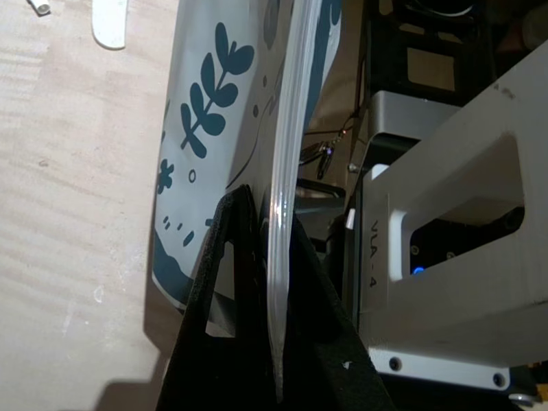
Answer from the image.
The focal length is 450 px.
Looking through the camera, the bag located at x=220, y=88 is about 15.7 cm away.
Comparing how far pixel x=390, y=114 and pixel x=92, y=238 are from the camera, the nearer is pixel x=92, y=238.
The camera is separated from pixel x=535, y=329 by 27.4 cm.
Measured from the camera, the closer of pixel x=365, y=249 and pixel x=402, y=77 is pixel x=365, y=249.
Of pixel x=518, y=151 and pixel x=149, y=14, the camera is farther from pixel x=149, y=14.
